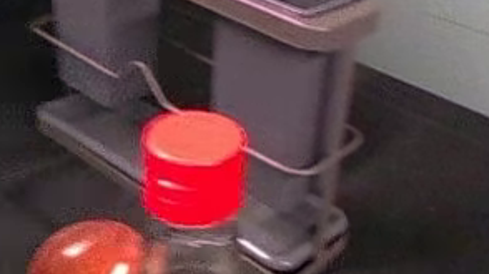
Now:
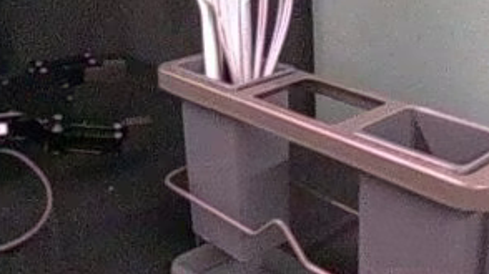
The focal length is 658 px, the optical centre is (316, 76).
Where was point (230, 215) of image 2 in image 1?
[94, 58]
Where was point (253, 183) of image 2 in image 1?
[119, 31]
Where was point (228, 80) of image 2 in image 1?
out of view
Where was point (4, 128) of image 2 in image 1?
out of view
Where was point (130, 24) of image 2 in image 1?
out of view
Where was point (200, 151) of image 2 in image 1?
out of view
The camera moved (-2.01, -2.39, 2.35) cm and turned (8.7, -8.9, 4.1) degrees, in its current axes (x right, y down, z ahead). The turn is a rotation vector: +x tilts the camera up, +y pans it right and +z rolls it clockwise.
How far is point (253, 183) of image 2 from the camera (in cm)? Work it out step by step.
In image 1: (119, 31)
Lens distortion: small
With the camera's turn undone = (119, 31) rotated by (-8.7, 8.9, -4.1) degrees = (227, 141)
Shift in y = 141 - 183 = -42 px
Pixels from centre = 141 - 76 = 65 px
Depth = (focal length * move down - pixels from centre * move ahead) / shift = (658 * (-2.39) - 65 * 2.35) / (-42) = (-1572.62 - 152.75) / (-42) = -1725.37 / (-42) = 41.1 cm
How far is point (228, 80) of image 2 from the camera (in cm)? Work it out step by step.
In image 1: out of view, so can't triangulate
Depth ≈ 42.1 cm
